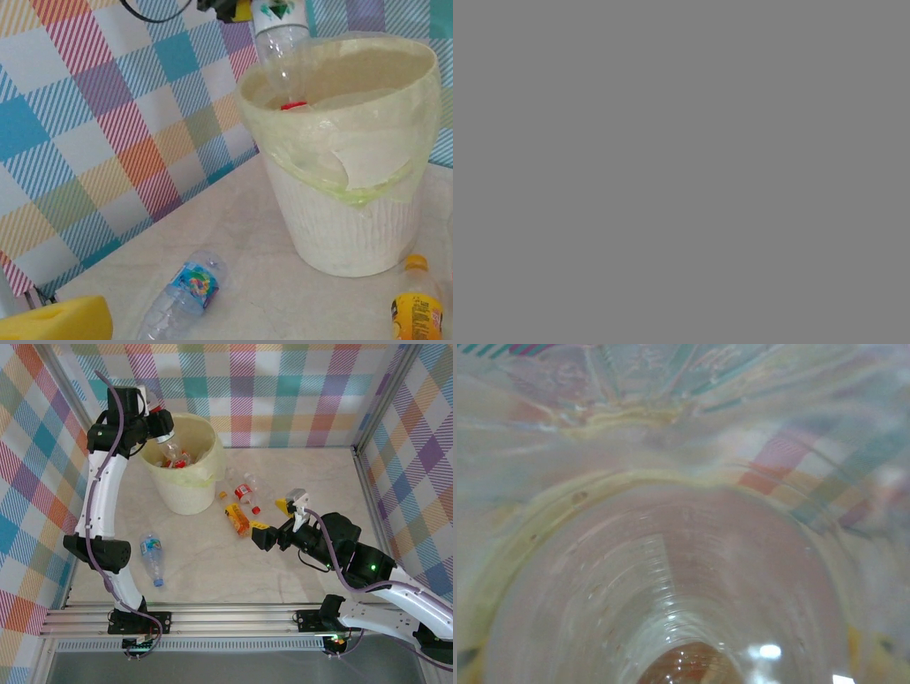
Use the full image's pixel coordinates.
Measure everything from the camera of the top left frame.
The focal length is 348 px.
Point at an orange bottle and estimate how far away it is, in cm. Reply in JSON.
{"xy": [415, 332], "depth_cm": 39.6}
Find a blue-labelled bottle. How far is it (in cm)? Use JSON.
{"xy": [182, 304], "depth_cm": 51.2}
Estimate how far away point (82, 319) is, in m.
0.082
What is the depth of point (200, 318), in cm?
54.7
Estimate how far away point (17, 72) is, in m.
0.580
